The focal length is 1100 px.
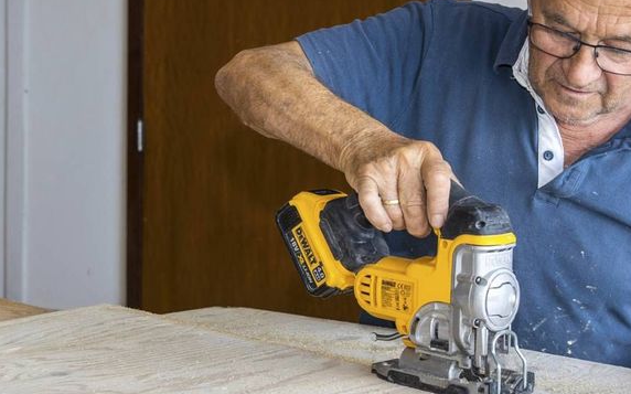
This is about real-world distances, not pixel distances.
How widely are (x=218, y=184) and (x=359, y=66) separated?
74.6 inches

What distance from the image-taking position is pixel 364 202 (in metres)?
1.66

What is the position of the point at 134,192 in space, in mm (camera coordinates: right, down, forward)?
(-694, -17, 4194)

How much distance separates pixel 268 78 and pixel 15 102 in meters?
2.66

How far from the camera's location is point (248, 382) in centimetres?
156

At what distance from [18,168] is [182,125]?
2.75 ft

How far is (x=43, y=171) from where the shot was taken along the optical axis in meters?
4.41

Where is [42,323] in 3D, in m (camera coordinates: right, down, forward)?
(-0.47, 0.22, 1.87)

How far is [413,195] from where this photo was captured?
1606 millimetres

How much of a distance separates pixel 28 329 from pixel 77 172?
2569mm

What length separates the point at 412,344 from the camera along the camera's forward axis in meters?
1.64

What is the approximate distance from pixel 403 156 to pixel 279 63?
50 cm

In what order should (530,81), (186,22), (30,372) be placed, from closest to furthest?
(30,372) < (530,81) < (186,22)

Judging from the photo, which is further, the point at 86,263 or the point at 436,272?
the point at 86,263

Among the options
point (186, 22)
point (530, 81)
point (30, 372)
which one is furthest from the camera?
point (186, 22)

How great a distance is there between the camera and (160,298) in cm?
418

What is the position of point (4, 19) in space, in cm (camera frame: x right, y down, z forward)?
(-126, -72, 444)

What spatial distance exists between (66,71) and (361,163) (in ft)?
9.37

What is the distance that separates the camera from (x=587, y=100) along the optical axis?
1938 millimetres

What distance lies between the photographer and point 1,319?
1.96 m

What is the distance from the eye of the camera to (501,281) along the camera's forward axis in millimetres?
1488

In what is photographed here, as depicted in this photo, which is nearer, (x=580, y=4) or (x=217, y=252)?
(x=580, y=4)

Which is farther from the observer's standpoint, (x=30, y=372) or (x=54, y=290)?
(x=54, y=290)
